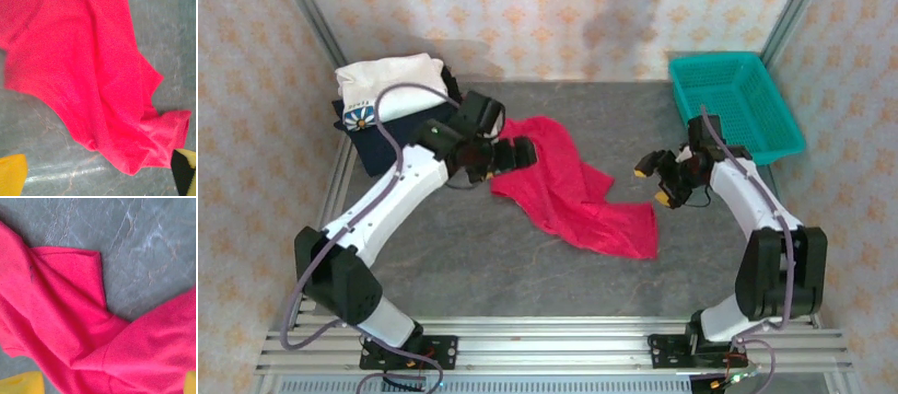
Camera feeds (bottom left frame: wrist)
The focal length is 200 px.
How far are you from the red t-shirt @ column 101, row 338? Measure from the fingertips. Round it.
14 cm
